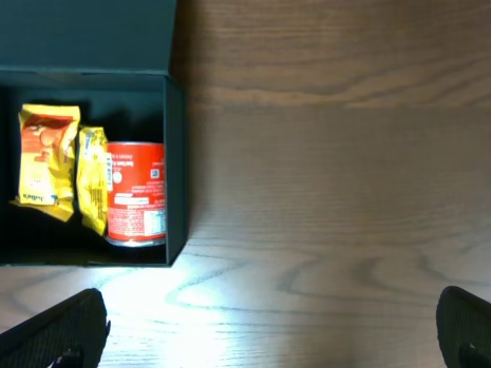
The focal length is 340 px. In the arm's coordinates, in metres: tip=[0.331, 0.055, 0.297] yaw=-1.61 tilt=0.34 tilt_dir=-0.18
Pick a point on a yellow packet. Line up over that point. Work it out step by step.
Yellow packet: at (94, 169)
Going straight down, the gripper lands at: (254, 195)
Offset right in the picture: about -0.164 m
Offset up in the picture: about 0.032 m
Picture right, in the arm's axes = (cos(yaw), sin(yaw)) = (cos(-1.61), sin(-1.61)) = (-0.039, -0.999)
Picture up, in the arm's axes = (-sin(yaw), cos(yaw)) = (0.999, -0.039)
Move = offset right * picture right + offset up * picture up = -0.164 * (-0.039, -0.999) + 0.032 * (0.999, -0.039) = (0.038, 0.163) m
New position = tip + move = (0.331, 0.055) + (0.038, 0.163) = (0.369, 0.218) m
Distance to move = sqrt(0.038^2 + 0.163^2) = 0.167 m
Lined up already (within 0.02 m)? 0.167 >= 0.02, so no
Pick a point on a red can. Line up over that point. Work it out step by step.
Red can: at (136, 189)
Going straight down, the gripper lands at: (254, 195)
Offset right in the picture: about -0.115 m
Offset up in the picture: about 0.014 m
Picture right, in the arm's axes = (cos(yaw), sin(yaw)) = (cos(-1.61), sin(-1.61)) = (-0.039, -0.999)
Picture up, in the arm's axes = (-sin(yaw), cos(yaw)) = (0.999, -0.039)
Move = offset right * picture right + offset up * picture up = -0.115 * (-0.039, -0.999) + 0.014 * (0.999, -0.039) = (0.018, 0.114) m
New position = tip + move = (0.331, 0.055) + (0.018, 0.114) = (0.349, 0.169) m
Distance to move = sqrt(0.018^2 + 0.114^2) = 0.115 m
Lined up already (within 0.02 m)? 0.115 >= 0.02, so no
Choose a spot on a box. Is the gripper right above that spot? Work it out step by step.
Box: at (48, 52)
Going straight down, the gripper lands at: (254, 195)
Offset right in the picture: about -0.181 m
Offset up in the picture: about 0.136 m
Picture right, in the arm's axes = (cos(yaw), sin(yaw)) = (cos(-1.61), sin(-1.61)) = (-0.039, -0.999)
Picture up, in the arm's axes = (-sin(yaw), cos(yaw)) = (0.999, -0.039)
Move = offset right * picture right + offset up * picture up = -0.181 * (-0.039, -0.999) + 0.136 * (0.999, -0.039) = (0.143, 0.176) m
New position = tip + move = (0.331, 0.055) + (0.143, 0.176) = (0.474, 0.231) m
Distance to move = sqrt(0.143^2 + 0.176^2) = 0.227 m
Lined up (within 0.02 m)? 0.227 >= 0.02, so no
